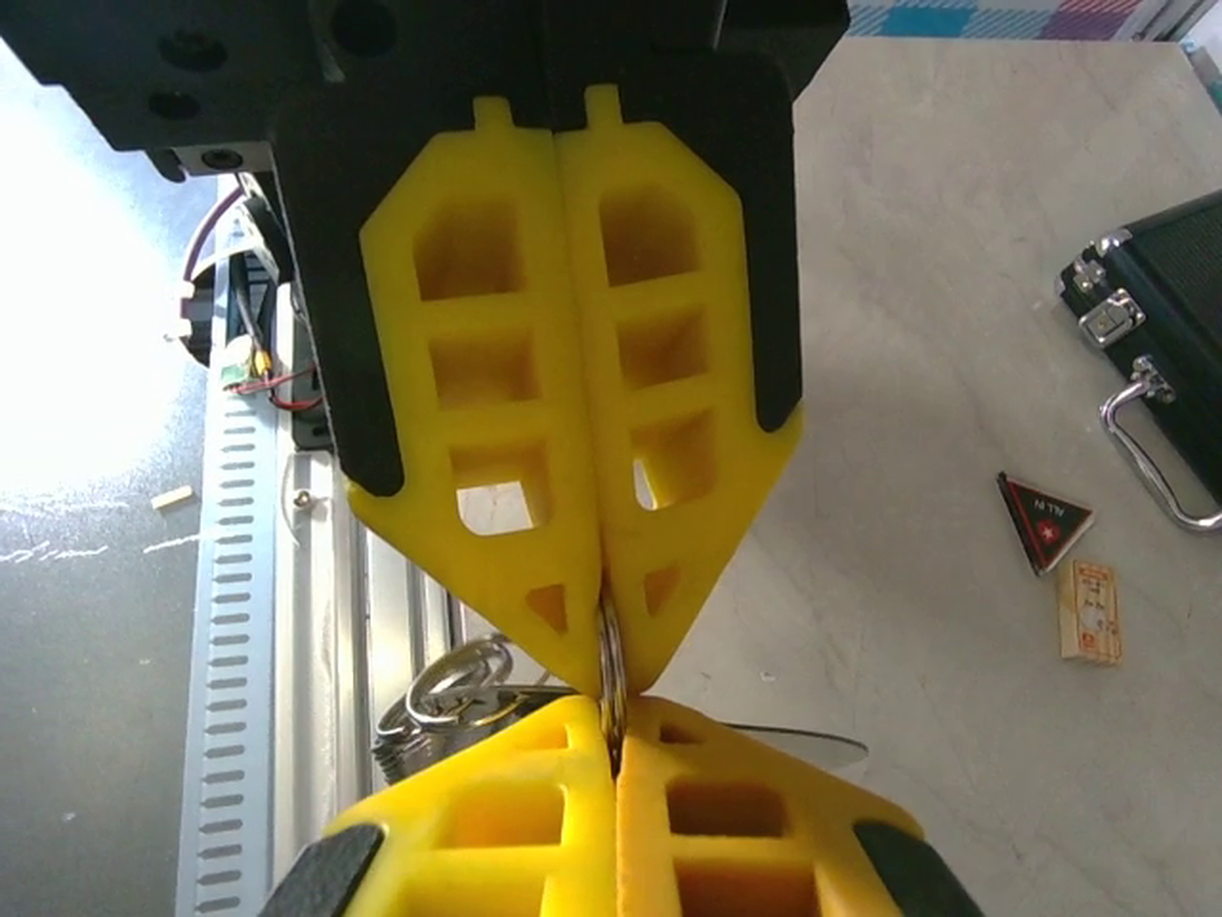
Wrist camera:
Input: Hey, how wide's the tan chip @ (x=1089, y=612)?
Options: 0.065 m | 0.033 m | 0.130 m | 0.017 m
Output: 0.033 m
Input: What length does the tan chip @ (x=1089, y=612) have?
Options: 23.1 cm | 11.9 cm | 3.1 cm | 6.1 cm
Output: 6.1 cm
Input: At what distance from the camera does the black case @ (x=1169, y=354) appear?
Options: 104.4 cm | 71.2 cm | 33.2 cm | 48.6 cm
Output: 48.6 cm
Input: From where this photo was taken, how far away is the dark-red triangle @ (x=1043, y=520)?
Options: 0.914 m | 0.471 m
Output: 0.471 m
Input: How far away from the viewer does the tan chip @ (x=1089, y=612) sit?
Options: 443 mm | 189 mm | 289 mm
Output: 443 mm
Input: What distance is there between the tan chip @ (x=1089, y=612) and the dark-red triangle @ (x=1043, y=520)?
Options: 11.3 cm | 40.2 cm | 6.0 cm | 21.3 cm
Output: 6.0 cm
